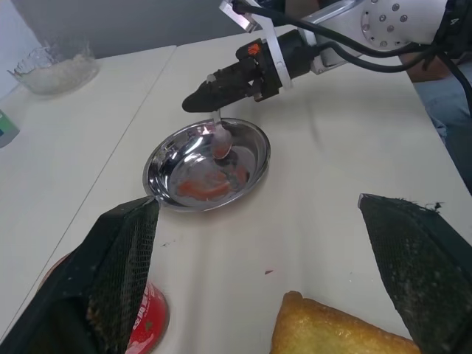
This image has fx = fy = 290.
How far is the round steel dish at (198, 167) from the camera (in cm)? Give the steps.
Real size ≈ 13.5 cm
Opposite edges: (145, 189), (267, 140)
Size in the image = √((267 - 145)² + (189 - 140)²) = 131 px
Distance = focal length · real size / size in the image = 290 · 13.5 / 131 = 29.9 cm
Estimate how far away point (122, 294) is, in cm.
6.9
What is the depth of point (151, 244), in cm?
9.4
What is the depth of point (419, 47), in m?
0.254
